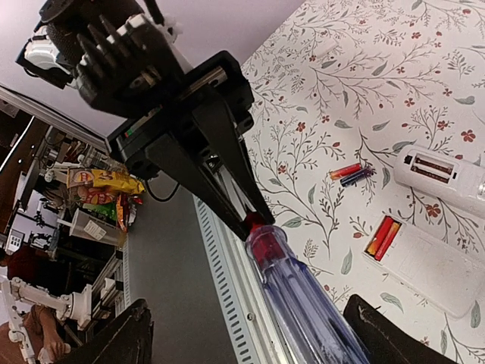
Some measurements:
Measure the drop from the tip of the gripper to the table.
20.1 cm
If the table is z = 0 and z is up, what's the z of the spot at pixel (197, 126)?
22.2 cm
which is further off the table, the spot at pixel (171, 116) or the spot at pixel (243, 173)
the spot at pixel (171, 116)
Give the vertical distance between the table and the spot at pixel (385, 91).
0.0 cm
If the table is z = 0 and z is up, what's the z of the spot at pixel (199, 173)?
21.1 cm
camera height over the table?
28.0 cm
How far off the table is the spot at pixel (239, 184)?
19.3 cm
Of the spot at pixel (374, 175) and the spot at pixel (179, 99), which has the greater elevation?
the spot at pixel (179, 99)
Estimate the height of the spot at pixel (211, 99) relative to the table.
22.3 cm
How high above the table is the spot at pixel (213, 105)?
22.1 cm
